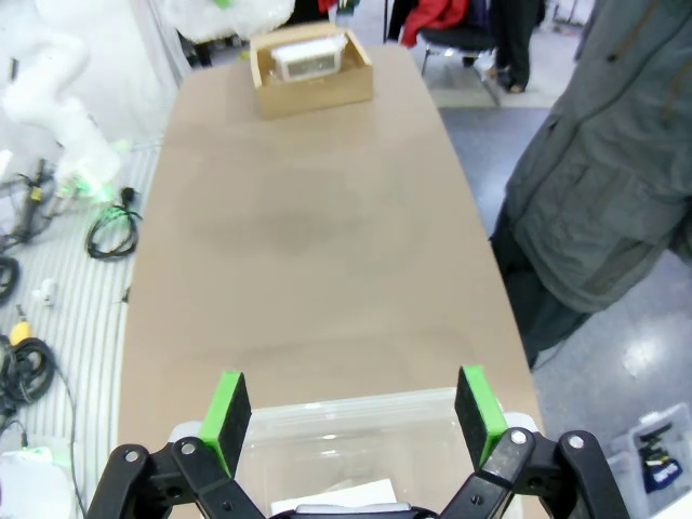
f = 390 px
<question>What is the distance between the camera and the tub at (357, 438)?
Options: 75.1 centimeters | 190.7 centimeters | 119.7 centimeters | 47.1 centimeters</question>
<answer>47.1 centimeters</answer>
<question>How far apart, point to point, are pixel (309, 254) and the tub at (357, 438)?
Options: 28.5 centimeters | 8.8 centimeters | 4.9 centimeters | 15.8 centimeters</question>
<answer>28.5 centimeters</answer>
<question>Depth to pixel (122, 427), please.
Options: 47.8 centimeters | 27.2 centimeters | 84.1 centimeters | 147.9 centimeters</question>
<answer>47.8 centimeters</answer>
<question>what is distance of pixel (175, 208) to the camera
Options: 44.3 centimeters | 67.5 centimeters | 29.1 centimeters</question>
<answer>67.5 centimeters</answer>
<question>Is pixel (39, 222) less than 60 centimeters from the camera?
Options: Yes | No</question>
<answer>No</answer>
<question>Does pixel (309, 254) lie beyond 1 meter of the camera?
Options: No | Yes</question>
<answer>No</answer>
